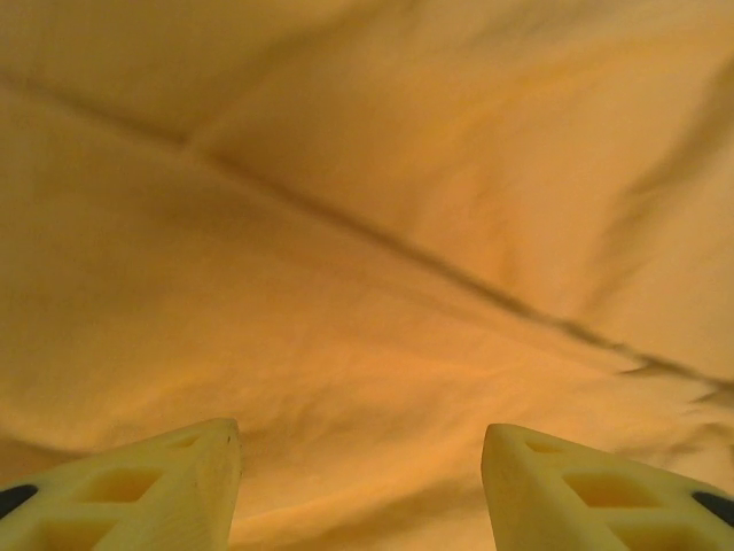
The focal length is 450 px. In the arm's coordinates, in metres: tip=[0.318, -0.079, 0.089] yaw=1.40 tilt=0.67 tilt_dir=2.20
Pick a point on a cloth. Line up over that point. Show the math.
Cloth: at (375, 230)
Where the gripper would land: (262, 378)
Error right in the picture ≈ 0.044 m
Error up in the picture ≈ 0.053 m
Picture right, in the arm's axes = (cos(yaw), sin(yaw)) = (cos(1.40), sin(1.40)) = (0.170, 0.985)
Picture up, in the arm's axes = (-sin(yaw), cos(yaw)) = (-0.985, 0.170)
Move = error right * picture right + error up * picture up = 0.044 * (0.170, 0.985) + 0.053 * (-0.985, 0.170) = (-0.045, 0.052) m
Goal = tip + move = (0.318, -0.079) + (-0.045, 0.052) = (0.273, -0.027) m
Length of the move = sqrt((-0.045)^2 + 0.052^2) = 0.069 m
Already lined up (within 0.02 m)? 0.069 >= 0.02, so no
